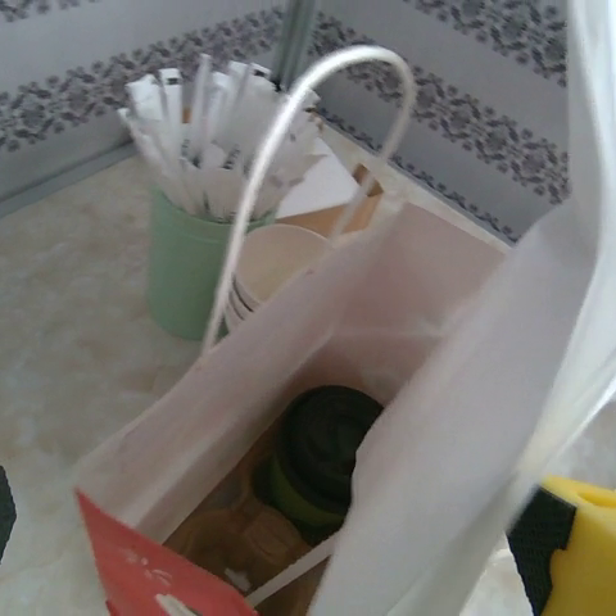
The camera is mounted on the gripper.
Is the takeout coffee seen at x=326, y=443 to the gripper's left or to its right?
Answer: right
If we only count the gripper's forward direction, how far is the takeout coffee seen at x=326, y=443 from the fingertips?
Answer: about 184 mm
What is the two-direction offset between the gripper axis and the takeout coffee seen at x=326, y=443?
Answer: right 43 mm; down 145 mm
